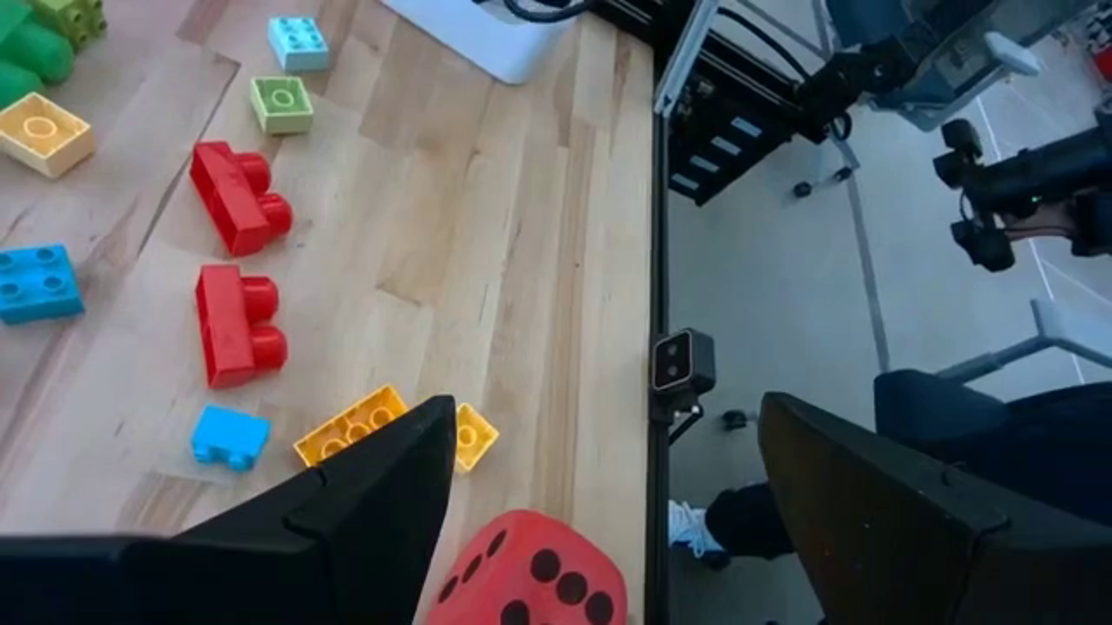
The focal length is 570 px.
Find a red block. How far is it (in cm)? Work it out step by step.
Pixel: (237, 301)
Edge pixels: (233, 267), (249, 379)
Apparent span = sqrt((249 - 233)**2 + (379 - 267)**2) = 113 px
Real span ~ 6.4 cm
Depth = focal length * real span / apparent span = 570 * 6.4 / 113 = 32.3 cm
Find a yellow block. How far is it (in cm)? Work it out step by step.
Pixel: (379, 407)
Edge pixels: (301, 457), (399, 396)
Apparent span = sqrt((399 - 301)**2 + (457 - 396)**2) = 115 px
Real span ~ 6.3 cm
Depth = focal length * real span / apparent span = 570 * 6.3 / 115 = 31.2 cm
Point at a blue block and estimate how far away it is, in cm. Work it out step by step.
Pixel: (40, 294)
Edge pixels: (34, 249), (42, 318)
Apparent span = sqrt((42 - 34)**2 + (318 - 249)**2) = 69 px
Real span ~ 3.5 cm
Depth = focal length * real span / apparent span = 570 * 3.5 / 69 = 28.9 cm
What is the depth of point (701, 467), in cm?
154.5
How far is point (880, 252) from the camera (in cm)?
248.4
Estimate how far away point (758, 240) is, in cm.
207.8
